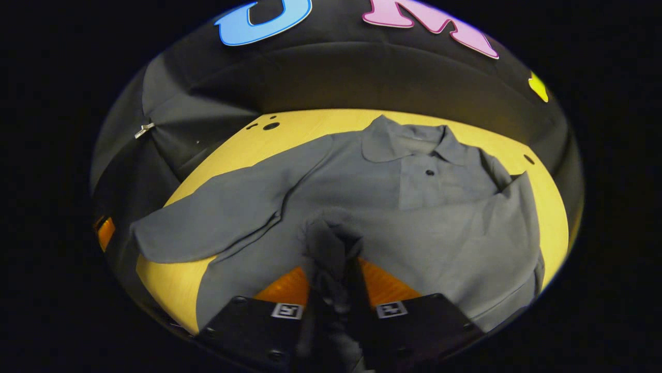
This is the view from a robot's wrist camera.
What's the depth of the spot at pixel (363, 221) in this frame (inches)?
Answer: 7.6 inches
How far are the spot at pixel (461, 233) and the spot at pixel (237, 272) from each other (inches)?
Answer: 11.1 inches
How far into the scene is the spot at pixel (392, 290), counting from the camera (inches)?
Answer: 3.1 inches
Depth difference? the spot at pixel (237, 272) vs. the spot at pixel (382, 290). Report lengths in inches.
Answer: 3.1 inches
